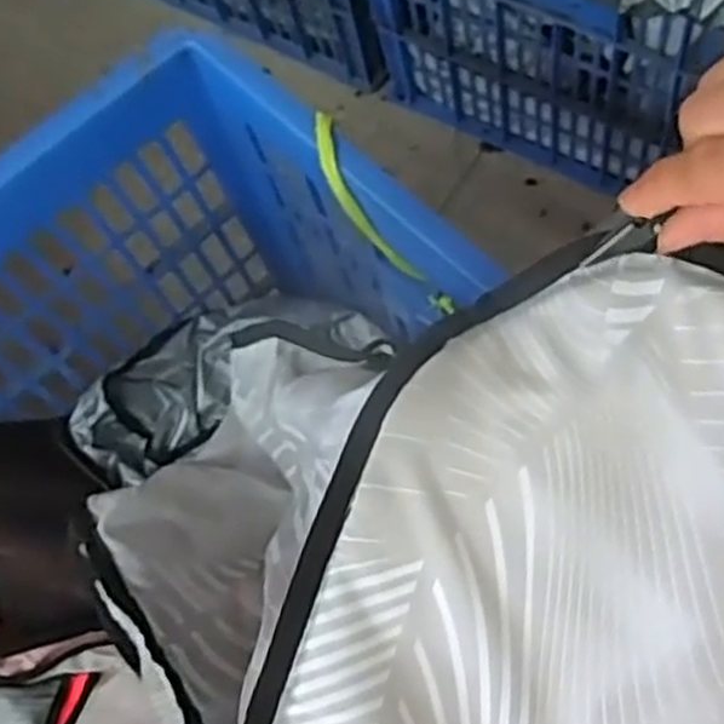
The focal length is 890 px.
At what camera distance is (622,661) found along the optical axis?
0.365 metres

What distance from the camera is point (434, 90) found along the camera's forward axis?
4.569ft

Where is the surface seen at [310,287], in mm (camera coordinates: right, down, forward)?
(-48, -76, 1026)

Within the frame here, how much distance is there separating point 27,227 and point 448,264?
14.21 inches

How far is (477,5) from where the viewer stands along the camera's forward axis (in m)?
1.234

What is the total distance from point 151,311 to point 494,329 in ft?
2.112

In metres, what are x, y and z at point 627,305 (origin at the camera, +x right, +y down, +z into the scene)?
(0.114, -0.023, 0.367)

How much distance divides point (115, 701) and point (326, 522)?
54.4 cm

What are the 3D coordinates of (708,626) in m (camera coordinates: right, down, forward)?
(0.151, 0.115, 0.357)

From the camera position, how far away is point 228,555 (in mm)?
525

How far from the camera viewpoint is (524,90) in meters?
1.272

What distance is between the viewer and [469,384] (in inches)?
14.86

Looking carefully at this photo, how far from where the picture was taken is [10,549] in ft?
2.834

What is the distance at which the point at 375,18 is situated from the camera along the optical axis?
1.348 meters

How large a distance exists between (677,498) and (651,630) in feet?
0.194

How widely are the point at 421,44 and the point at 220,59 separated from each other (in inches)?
23.07

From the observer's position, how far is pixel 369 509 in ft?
1.215
